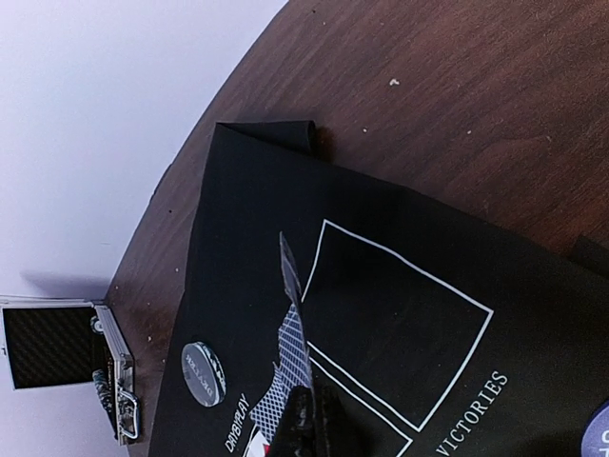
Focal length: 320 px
Operator: depth of point (49,66) relative to point (504,311), how much more
Tell me briefly.
Robot: Point (49,66) is farther by 10.7 cm.
Operator: Quick sanity check: point (381,22) more than 10 cm out from the camera?
Robot: yes
Operator: How far apart, point to point, are point (430,175) and point (559,152)? Tell me briefly.
Robot: Approximately 6.1 cm.
Operator: Tell me if point (456,388) is farther away than point (430,175).
Robot: no
